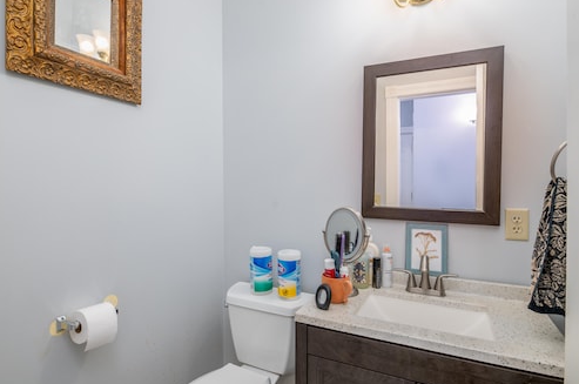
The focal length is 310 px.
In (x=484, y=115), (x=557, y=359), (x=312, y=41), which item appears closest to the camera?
(x=557, y=359)

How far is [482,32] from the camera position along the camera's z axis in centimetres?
119

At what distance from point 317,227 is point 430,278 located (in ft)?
1.78

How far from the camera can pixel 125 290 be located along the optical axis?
126 centimetres

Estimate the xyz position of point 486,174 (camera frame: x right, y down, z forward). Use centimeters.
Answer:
(76, -7, 117)

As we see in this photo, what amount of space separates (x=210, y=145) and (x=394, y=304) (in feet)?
3.85

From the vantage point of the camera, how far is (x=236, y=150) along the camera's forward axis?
1.71 m

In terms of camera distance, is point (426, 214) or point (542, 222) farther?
point (426, 214)

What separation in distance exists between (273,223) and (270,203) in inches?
4.2

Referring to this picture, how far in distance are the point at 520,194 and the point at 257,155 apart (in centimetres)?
118

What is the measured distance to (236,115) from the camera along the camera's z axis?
1.70m

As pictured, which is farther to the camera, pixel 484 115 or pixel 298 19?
pixel 298 19

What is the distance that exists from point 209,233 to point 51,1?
1.11 m

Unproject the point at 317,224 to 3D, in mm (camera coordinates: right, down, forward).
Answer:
(142, 161, 1524)

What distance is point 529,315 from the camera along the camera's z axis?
3.41 feet

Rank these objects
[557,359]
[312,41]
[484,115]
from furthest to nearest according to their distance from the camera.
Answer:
[312,41], [484,115], [557,359]

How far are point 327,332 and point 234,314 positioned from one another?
1.77ft

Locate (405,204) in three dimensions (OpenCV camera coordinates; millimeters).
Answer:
(506, 55, 1329)

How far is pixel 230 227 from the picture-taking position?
1.75 meters

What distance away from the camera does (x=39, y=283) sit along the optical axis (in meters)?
1.00

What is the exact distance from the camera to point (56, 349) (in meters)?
1.04

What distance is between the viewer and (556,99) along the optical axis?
109 centimetres

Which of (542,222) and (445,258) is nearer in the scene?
(542,222)
